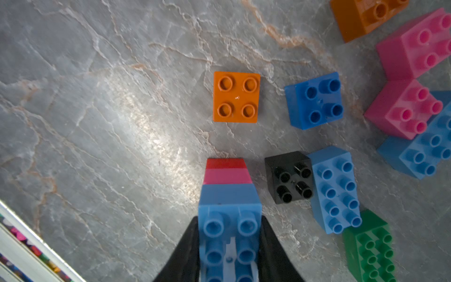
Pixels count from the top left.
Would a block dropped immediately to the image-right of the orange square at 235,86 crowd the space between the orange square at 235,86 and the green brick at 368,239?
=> yes
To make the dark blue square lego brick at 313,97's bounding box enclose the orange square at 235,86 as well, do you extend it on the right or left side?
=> left
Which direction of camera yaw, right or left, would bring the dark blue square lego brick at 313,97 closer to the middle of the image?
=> right
